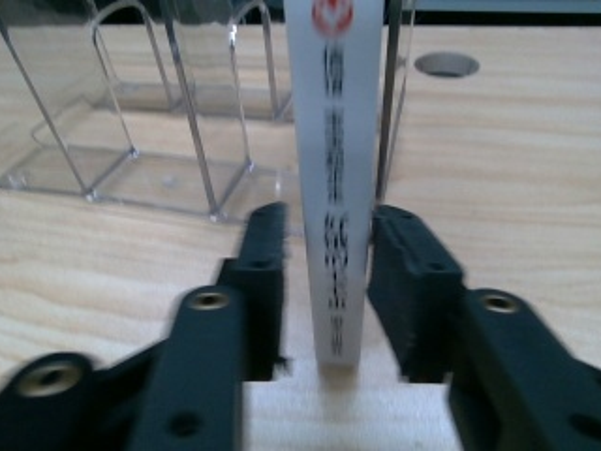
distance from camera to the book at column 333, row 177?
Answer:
Close to 3.3 in.
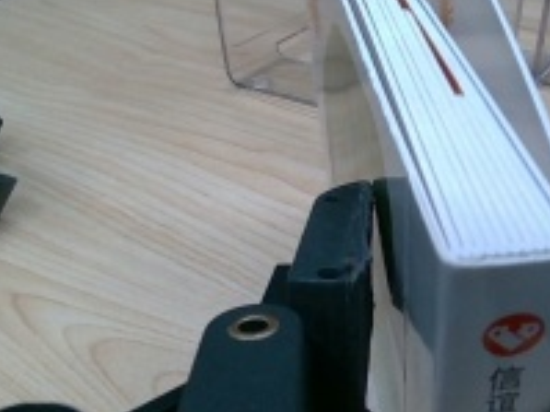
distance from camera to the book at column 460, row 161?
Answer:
Close to 2.8 in.
